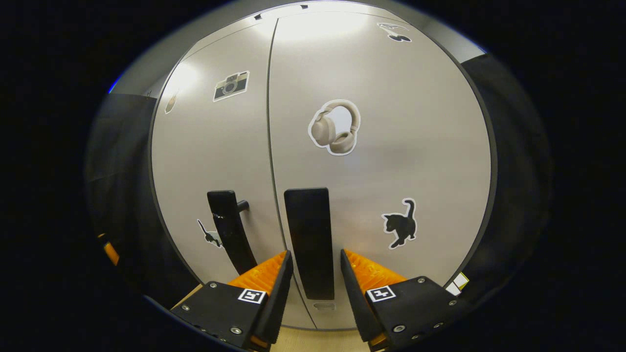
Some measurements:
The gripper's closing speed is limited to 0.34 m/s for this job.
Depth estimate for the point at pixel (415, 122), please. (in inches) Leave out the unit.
4.4

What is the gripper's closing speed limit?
0.34 m/s

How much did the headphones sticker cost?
The photo can't show what the sticker cost.

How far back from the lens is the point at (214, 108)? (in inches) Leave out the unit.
5.3

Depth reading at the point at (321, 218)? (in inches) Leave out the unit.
3.9

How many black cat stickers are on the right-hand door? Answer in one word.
One

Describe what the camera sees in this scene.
A gripper with orange-lined fingers is facing a pale cabinet with two doors and black handles. The doors are decorated with stickers, including a camera, headphones and a black cat. The view is a round fisheye image with dark edges.

